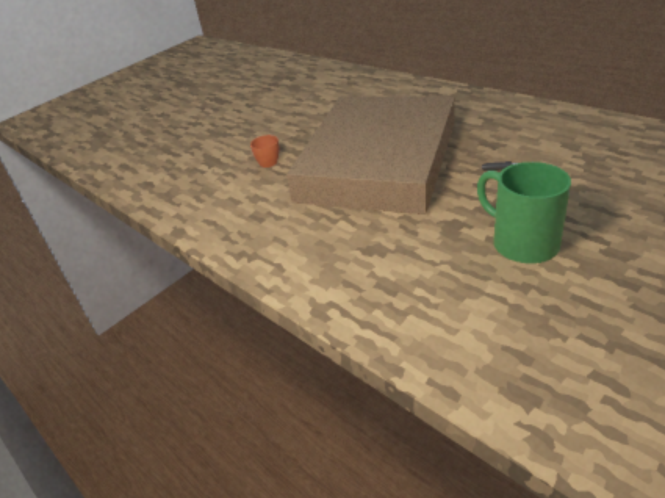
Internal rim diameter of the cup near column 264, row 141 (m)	0.042
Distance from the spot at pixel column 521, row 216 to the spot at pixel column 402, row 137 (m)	0.255
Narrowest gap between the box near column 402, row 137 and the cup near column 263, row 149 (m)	0.060
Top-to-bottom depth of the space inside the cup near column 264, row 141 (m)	0.031
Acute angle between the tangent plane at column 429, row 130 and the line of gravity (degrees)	90
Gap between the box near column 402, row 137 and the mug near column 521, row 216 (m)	0.062
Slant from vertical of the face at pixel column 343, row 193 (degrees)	0
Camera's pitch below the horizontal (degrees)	39
